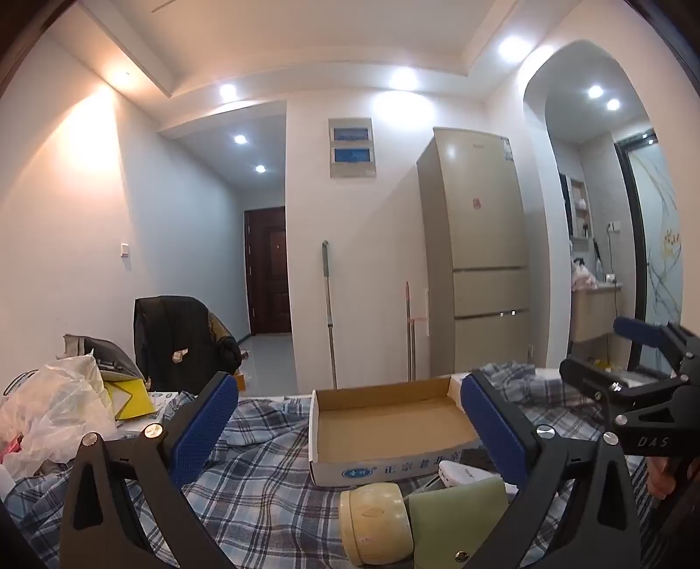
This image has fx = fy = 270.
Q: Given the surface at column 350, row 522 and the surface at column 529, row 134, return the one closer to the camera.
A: The surface at column 350, row 522.
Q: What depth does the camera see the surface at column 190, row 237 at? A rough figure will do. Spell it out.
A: Eight feet.
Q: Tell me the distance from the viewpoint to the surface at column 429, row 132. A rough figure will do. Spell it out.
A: Six feet.
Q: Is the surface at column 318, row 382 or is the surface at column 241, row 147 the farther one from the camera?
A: The surface at column 241, row 147.
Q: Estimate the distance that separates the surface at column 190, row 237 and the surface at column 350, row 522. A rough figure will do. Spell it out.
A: Ten feet.
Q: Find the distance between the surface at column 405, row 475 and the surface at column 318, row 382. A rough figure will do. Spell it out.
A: Five feet.
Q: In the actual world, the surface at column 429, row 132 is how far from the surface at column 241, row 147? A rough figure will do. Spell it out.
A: Seven feet.
